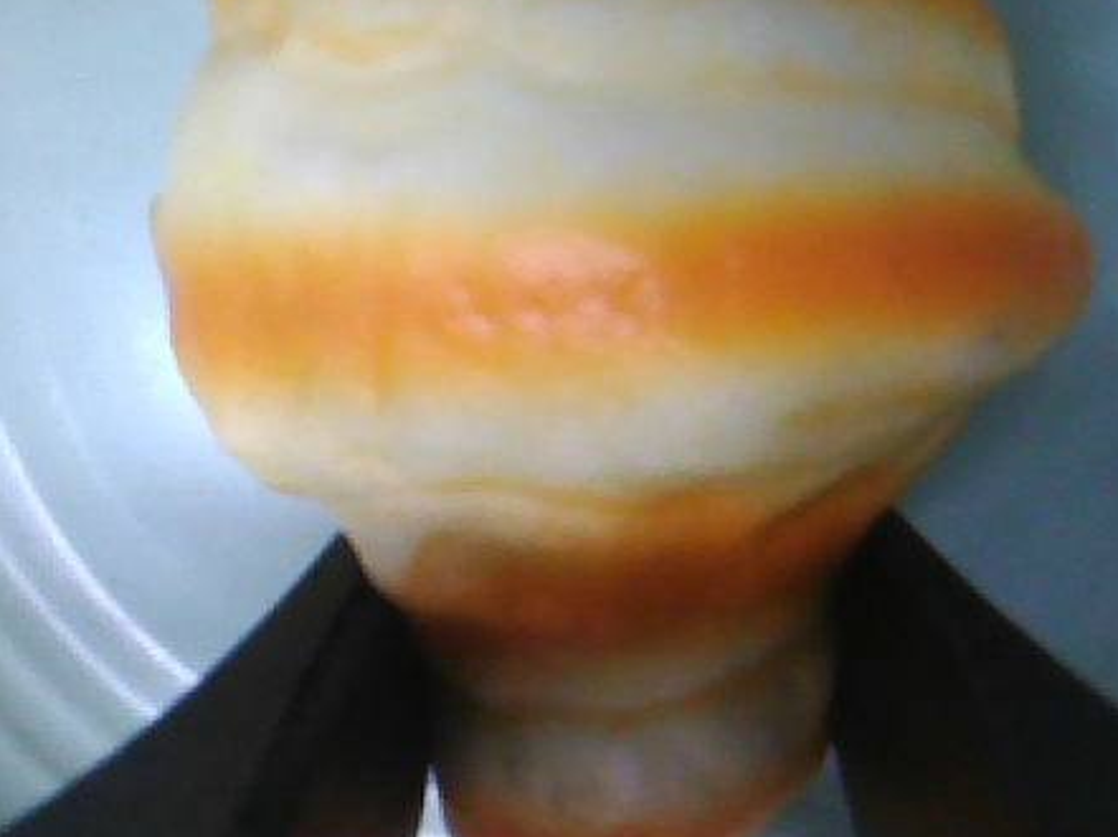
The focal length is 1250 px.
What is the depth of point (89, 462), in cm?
14.2
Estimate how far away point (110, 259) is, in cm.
14.0
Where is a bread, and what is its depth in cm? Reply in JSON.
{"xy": [607, 219], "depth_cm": 7.6}
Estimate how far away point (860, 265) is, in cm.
7.9
